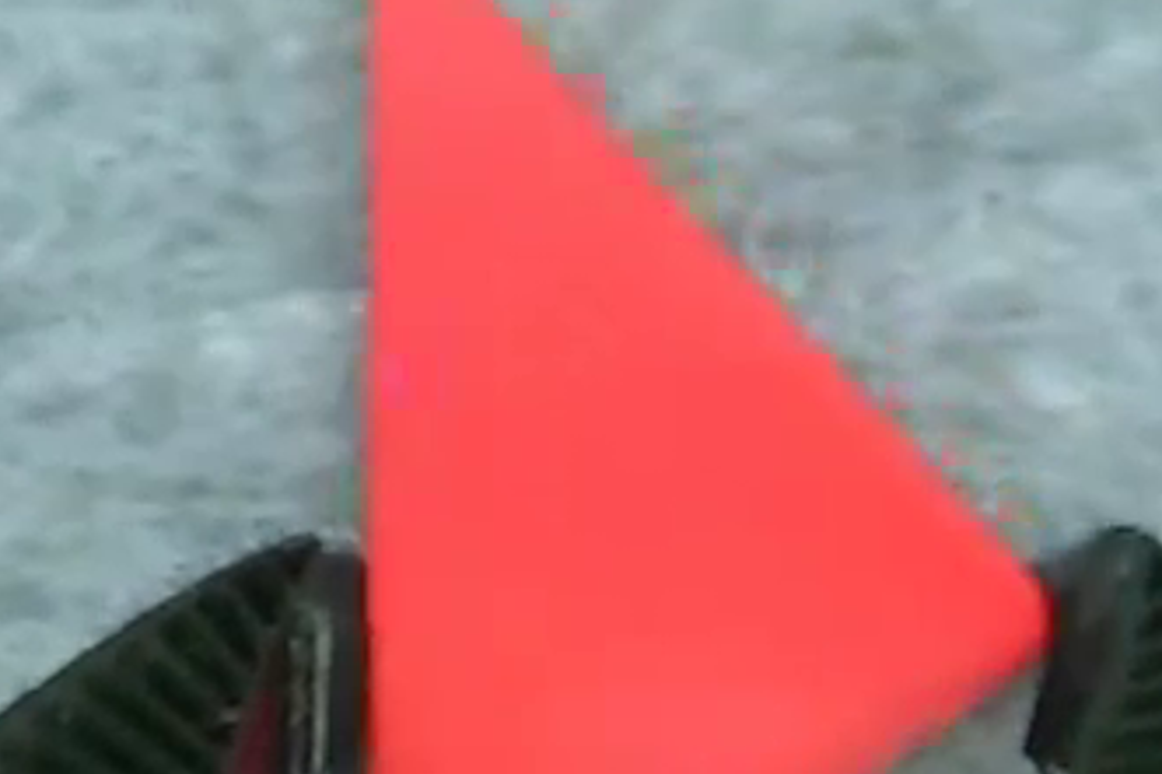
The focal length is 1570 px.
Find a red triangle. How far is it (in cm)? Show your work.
Location: (684, 593)
Endpoints: (369, 497), (953, 497)
Size in pixels = 953 - 369 = 584 px
Actual size ≈ 3.9 cm
Distance = focal length * actual size / size in pixels = 1570 * 3.9 / 584 = 10.5 cm
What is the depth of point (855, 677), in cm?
10.8
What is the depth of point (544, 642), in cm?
10.8
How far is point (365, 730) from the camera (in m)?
0.114
